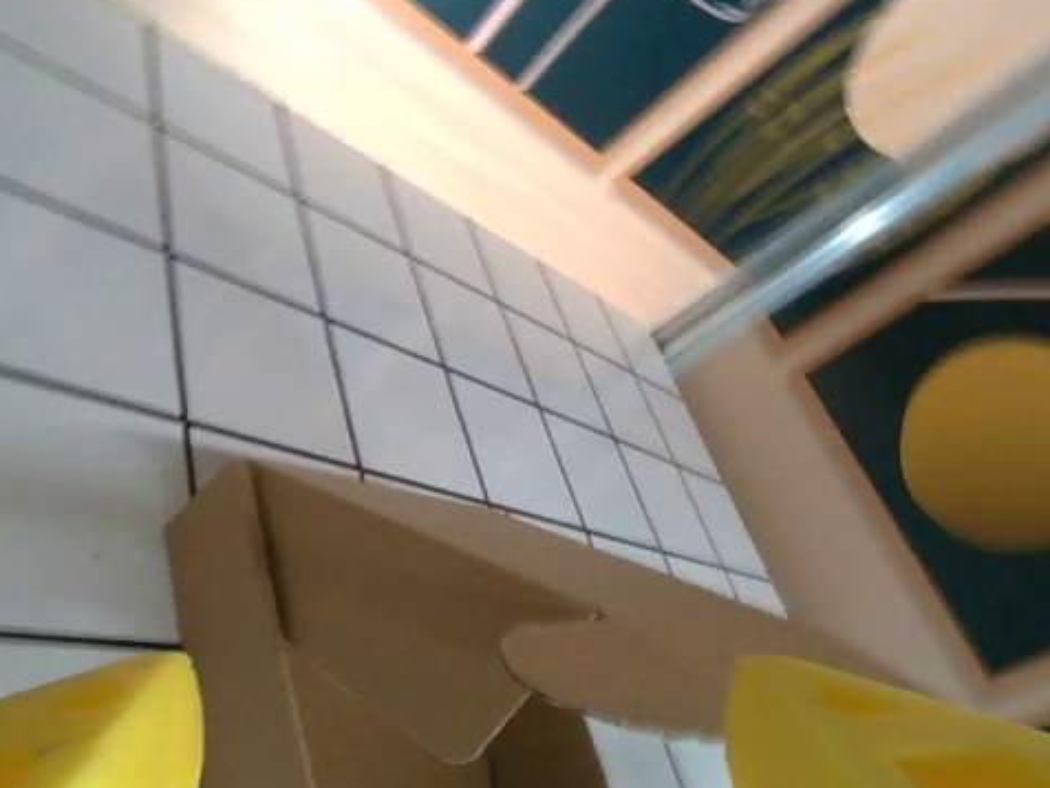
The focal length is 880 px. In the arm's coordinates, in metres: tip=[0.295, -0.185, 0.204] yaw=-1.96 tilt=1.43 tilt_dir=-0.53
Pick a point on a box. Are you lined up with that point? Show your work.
Box: pixel (376, 632)
Where the gripper would land if lowered vertically: below the picture
Error right in the picture ~ 0.070 m
Error up in the picture ~ 0.096 m
Picture right, in the arm's axes = (cos(yaw), sin(yaw)) = (cos(-1.96), sin(-1.96)) = (-0.379, -0.925)
Picture up, in the arm's axes = (-sin(yaw), cos(yaw)) = (0.925, -0.379)
Move = error right * picture right + error up * picture up = 0.070 * (-0.379, -0.925) + 0.096 * (0.925, -0.379) = (0.062, -0.101) m
New position = tip + move = (0.295, -0.185) + (0.062, -0.101) = (0.357, -0.286) m
Length of the move = sqrt(0.062**2 + (-0.101)**2) = 0.119 m
Lined up (within 0.02 m)? 0.119 >= 0.02, so no
